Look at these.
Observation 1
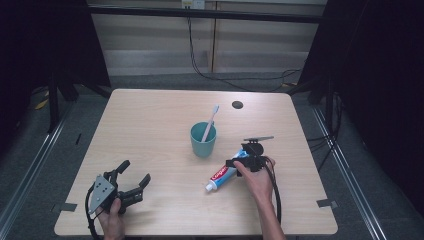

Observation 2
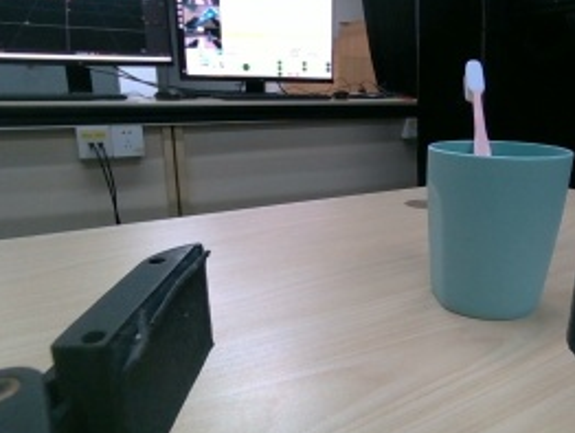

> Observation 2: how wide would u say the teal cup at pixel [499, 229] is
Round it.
3in
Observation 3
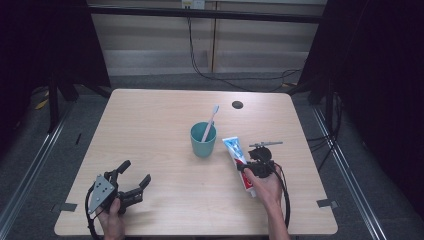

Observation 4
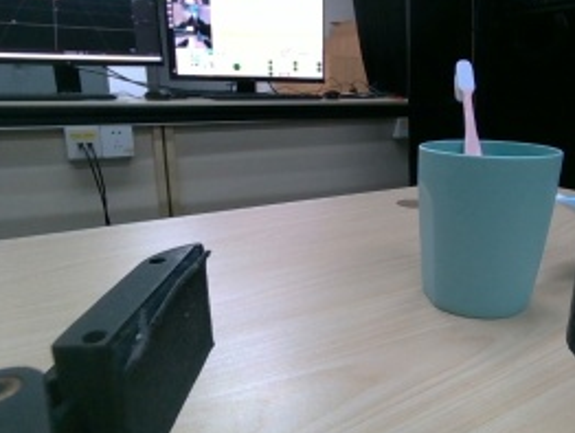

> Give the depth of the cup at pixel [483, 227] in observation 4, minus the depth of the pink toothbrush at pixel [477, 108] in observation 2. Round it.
-3in
